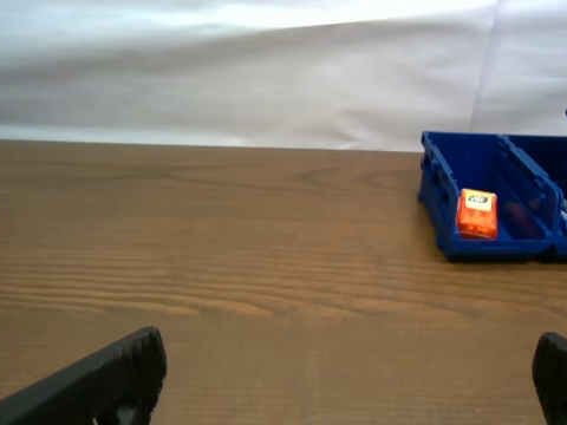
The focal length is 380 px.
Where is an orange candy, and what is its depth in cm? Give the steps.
Position in the image: (476, 206)
Edge pixels: (457, 213), (496, 214)
Span in pixels = sqrt((496 - 457)^2 + (214 - 213)^2) = 39 px
Real span: about 3.9 cm
Depth = focal length * real span / span in pixels = 380 * 3.9 / 39 = 38.0 cm
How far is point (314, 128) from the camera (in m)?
0.60
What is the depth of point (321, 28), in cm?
52.5
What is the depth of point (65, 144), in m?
0.60
